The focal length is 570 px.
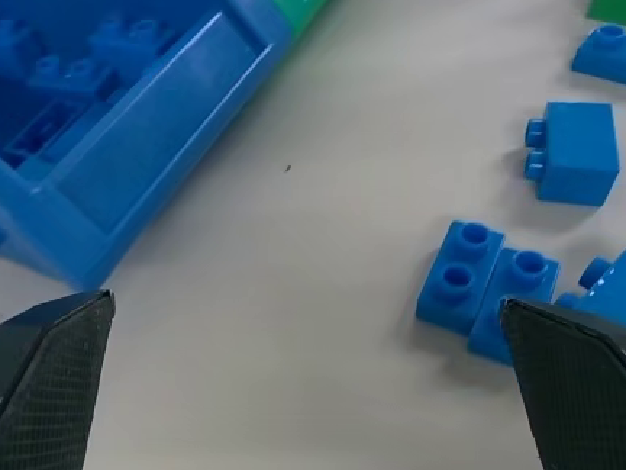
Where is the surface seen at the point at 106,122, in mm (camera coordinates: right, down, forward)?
(-59, -32, 162)

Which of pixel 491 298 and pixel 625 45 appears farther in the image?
pixel 625 45

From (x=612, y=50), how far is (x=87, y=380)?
8.67 inches

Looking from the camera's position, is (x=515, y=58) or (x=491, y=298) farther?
(x=515, y=58)

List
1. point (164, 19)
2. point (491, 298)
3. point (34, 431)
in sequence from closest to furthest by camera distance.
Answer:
point (34, 431) → point (491, 298) → point (164, 19)

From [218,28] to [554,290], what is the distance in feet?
0.435

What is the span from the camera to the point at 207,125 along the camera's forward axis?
0.601 feet

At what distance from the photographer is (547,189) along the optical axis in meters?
0.184

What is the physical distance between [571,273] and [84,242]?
13.7 centimetres

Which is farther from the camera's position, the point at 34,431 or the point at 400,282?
the point at 400,282

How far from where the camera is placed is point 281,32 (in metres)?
0.207

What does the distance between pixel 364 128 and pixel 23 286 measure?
0.133 m

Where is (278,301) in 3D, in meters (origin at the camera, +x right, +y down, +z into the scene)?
(-0.010, 0.020, 0.168)

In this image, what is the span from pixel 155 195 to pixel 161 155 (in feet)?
0.041

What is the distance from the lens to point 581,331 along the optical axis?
82mm

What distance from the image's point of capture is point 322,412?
143 mm

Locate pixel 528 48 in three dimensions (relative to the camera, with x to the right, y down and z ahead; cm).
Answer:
(8.7, -7.5, 24.4)

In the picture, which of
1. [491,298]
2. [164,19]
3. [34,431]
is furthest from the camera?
[164,19]

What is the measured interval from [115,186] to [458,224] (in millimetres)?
101

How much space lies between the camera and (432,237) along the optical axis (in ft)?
0.592

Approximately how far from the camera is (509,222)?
0.182 m

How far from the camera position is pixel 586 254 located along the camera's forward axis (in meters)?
0.172

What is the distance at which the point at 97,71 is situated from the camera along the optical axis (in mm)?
220
